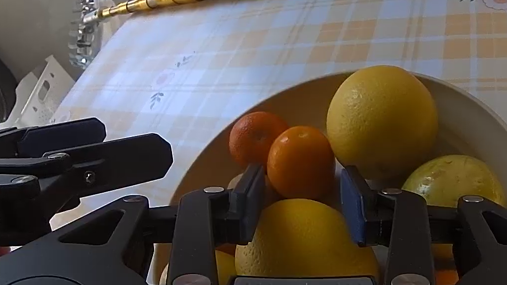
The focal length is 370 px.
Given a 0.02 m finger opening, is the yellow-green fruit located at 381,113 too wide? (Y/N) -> Y.
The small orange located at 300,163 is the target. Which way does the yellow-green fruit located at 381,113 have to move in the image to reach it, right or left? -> left
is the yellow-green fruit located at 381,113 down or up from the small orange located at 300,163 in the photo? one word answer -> up
